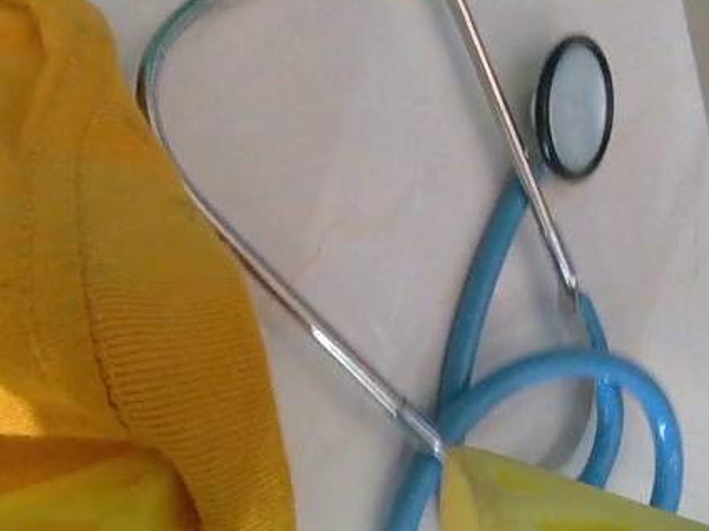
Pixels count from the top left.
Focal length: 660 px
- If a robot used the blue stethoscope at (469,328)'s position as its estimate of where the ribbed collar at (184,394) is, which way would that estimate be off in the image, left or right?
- Right
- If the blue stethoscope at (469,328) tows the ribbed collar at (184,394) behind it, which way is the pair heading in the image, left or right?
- Right
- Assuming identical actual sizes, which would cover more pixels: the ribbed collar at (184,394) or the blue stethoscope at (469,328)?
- The ribbed collar
